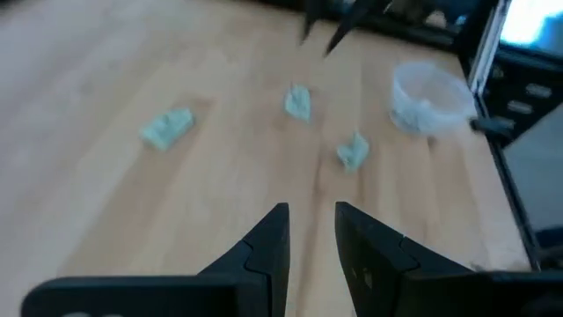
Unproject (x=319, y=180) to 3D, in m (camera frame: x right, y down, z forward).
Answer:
(0.039, 0.020, 0.312)

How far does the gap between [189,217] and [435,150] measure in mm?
314

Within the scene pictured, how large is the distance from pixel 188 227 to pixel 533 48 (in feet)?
2.34

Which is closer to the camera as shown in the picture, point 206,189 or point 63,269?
point 63,269

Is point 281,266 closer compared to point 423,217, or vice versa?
point 281,266

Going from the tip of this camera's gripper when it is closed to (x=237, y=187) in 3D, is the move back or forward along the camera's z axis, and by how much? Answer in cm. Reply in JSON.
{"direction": "forward", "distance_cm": 18.1}

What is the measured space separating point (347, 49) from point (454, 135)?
223 mm

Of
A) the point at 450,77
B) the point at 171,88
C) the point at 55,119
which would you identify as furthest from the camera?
the point at 450,77

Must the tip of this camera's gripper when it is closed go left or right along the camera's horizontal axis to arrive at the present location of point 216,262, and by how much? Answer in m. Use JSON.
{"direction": "left", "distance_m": 0.025}

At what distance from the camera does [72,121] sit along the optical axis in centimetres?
30.7

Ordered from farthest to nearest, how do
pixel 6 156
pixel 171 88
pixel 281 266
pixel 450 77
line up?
pixel 450 77 → pixel 171 88 → pixel 6 156 → pixel 281 266

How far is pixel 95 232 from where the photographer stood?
0.792 ft

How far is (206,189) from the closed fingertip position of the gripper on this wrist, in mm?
195

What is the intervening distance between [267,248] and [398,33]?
58.1cm

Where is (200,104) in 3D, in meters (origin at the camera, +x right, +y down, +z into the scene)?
(-0.104, -0.071, 0.353)

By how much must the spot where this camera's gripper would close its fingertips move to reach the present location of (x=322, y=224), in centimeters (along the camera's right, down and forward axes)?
(2.8, 4.2, 17.1)

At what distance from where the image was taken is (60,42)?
382 mm

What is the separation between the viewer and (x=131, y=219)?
9.97 inches

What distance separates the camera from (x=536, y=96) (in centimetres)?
57.2

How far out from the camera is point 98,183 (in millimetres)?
269

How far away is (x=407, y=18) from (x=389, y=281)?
635 millimetres

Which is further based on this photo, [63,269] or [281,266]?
[63,269]

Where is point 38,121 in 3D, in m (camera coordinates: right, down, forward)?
(-0.262, -0.042, 0.300)

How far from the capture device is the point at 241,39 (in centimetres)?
45.7

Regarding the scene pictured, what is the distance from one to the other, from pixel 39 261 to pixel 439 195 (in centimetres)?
38.9

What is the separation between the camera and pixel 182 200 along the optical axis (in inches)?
10.74

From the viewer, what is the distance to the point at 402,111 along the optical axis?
367 mm
